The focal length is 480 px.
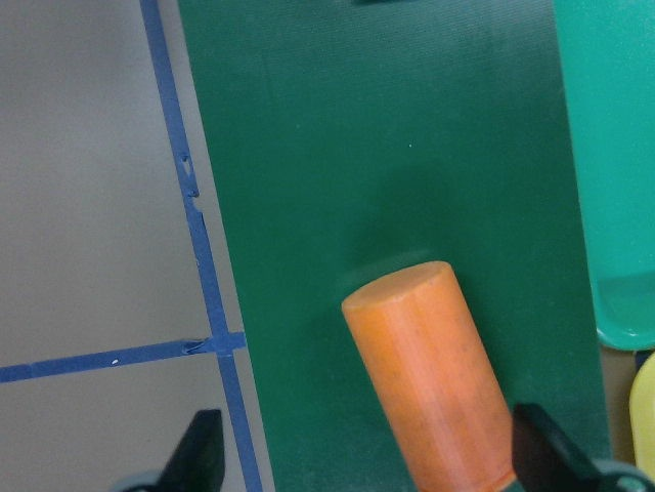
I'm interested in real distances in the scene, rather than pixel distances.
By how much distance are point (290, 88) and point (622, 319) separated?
20.5 cm

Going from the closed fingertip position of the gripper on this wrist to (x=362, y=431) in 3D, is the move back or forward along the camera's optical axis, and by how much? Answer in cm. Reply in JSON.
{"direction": "forward", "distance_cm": 4.9}

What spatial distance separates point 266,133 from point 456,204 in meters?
0.083

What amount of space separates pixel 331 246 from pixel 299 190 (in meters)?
0.027

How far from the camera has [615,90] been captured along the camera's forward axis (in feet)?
0.824

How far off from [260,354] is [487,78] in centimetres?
14.8

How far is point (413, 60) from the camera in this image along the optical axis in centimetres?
19.0

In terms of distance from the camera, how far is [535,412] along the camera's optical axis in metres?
0.136

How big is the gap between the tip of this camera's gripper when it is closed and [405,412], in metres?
0.016

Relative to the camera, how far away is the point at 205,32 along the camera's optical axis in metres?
0.193

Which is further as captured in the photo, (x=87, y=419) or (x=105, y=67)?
(x=87, y=419)

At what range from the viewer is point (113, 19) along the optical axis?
265 mm

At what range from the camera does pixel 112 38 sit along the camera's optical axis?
26.7cm

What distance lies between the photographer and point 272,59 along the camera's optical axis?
0.633 feet

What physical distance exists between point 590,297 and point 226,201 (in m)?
0.156

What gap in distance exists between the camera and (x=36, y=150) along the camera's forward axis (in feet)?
0.908

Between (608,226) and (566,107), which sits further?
(608,226)

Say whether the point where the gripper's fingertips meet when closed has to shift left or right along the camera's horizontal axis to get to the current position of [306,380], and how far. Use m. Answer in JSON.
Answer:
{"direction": "left", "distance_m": 0.022}

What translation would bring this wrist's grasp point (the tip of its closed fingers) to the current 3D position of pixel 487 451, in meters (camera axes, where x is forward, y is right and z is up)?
(0.004, 0.043, -0.013)

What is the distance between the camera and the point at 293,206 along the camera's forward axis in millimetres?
199

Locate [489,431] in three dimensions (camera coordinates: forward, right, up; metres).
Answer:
(0.165, 0.056, -0.064)

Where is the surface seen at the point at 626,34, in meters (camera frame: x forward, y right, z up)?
(0.247, 0.156, 0.111)

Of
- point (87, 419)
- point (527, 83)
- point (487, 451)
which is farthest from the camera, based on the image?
point (87, 419)

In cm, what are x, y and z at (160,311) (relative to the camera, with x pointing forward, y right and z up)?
(28.3, -10.1, -3.9)

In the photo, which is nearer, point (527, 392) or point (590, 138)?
point (527, 392)

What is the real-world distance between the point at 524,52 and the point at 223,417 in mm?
250

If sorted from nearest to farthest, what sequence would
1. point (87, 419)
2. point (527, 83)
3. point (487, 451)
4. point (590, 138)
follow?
point (487, 451)
point (527, 83)
point (590, 138)
point (87, 419)
